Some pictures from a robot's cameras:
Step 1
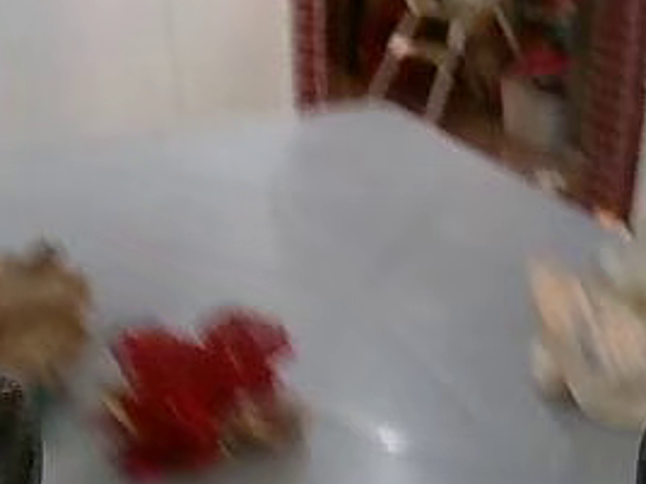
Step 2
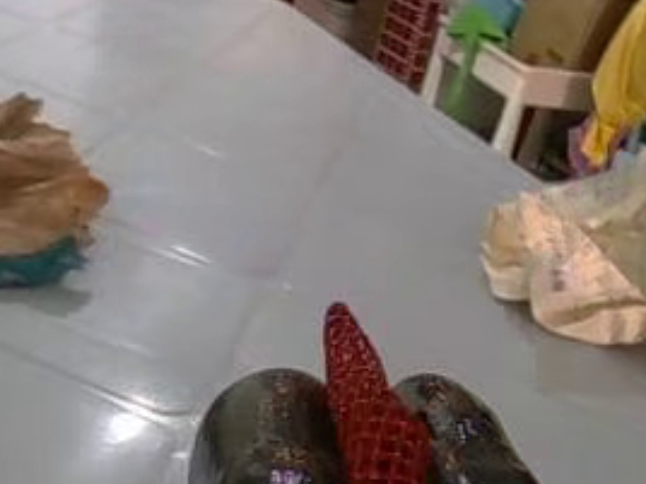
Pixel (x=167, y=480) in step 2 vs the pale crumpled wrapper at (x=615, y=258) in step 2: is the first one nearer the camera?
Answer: Yes
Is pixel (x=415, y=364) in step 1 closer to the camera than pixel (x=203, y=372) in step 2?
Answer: No
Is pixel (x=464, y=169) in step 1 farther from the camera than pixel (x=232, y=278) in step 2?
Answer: Yes
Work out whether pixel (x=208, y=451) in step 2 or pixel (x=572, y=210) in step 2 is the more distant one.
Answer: Pixel (x=572, y=210) in step 2
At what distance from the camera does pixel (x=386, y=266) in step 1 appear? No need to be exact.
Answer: 0.52 metres
